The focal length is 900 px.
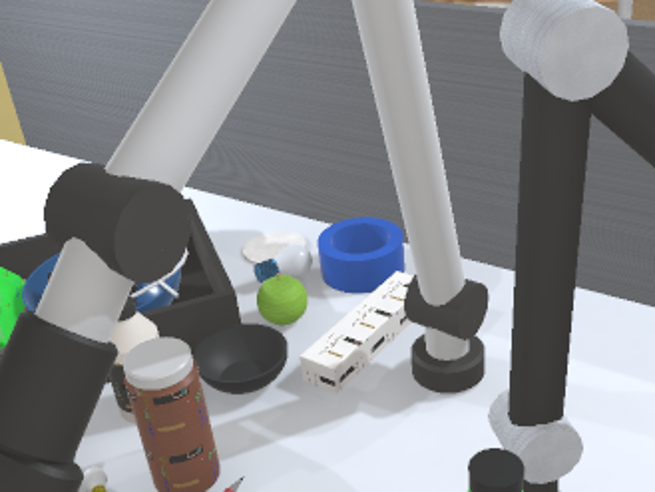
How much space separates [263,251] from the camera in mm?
1230

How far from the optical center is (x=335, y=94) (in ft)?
4.495

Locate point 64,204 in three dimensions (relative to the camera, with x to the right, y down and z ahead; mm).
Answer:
(-155, -24, 529)

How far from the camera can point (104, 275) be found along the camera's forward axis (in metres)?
0.520

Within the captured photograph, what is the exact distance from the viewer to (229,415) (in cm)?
94.9

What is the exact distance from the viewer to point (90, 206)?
20.32 inches

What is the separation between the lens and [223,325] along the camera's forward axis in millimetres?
1033

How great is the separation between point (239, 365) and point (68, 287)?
51.4cm

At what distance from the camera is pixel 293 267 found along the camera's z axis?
1147mm

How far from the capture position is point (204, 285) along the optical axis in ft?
3.846

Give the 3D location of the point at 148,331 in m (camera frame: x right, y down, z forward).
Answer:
(-0.185, 0.088, 0.918)

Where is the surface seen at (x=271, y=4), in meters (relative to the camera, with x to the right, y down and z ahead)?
(-0.035, -0.151, 0.578)

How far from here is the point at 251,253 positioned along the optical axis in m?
1.229
